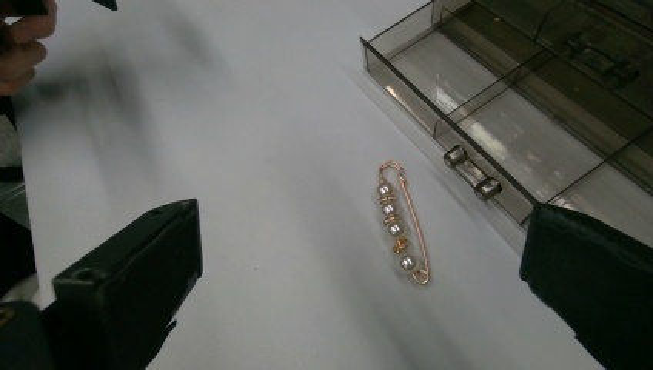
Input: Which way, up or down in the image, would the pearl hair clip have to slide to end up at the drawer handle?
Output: up
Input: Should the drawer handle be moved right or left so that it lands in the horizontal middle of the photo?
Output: left
